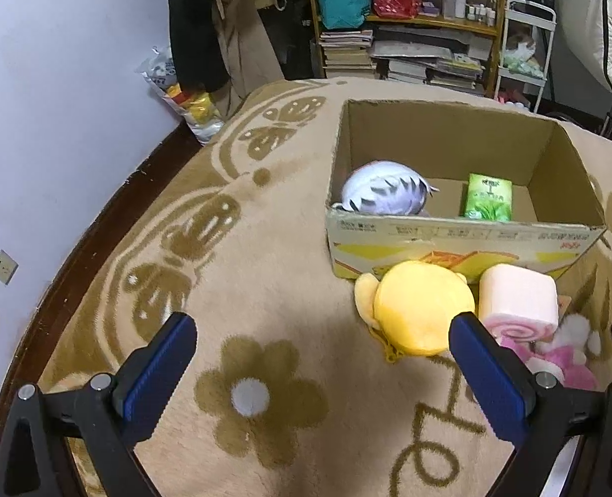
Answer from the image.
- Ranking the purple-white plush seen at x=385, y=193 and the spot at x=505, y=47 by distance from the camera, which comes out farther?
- the spot at x=505, y=47
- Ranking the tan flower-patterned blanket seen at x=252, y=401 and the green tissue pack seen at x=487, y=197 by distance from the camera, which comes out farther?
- the green tissue pack
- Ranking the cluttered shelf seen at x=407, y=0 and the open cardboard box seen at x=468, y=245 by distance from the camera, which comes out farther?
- the cluttered shelf
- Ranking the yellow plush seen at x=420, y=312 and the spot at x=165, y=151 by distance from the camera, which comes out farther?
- the spot at x=165, y=151
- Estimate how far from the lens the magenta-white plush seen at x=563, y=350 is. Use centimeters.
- Looks like 18.9 centimeters.
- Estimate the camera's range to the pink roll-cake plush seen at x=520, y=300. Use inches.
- About 8.2 inches.
